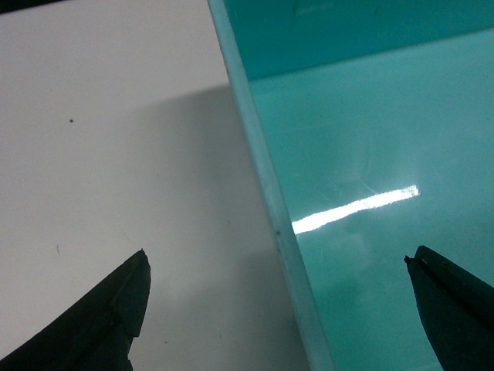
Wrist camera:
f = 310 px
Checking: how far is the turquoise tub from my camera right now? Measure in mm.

187 mm.

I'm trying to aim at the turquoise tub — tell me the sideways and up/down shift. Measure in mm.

Right: 59 mm, up: 25 mm.

